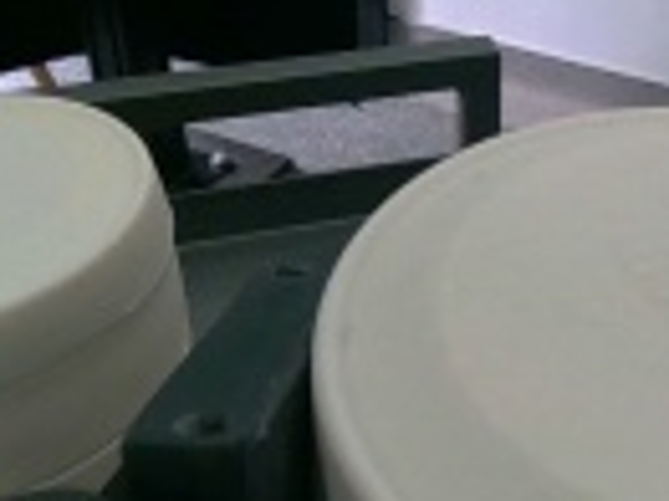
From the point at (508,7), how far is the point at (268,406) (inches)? ~79.6 in.
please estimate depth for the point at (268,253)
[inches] ~14.0 in.
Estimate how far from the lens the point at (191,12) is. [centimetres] ~163.6 cm.
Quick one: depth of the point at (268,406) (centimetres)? ~7.6 cm.
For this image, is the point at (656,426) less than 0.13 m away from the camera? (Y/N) Y.
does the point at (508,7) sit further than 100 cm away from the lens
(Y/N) Y.
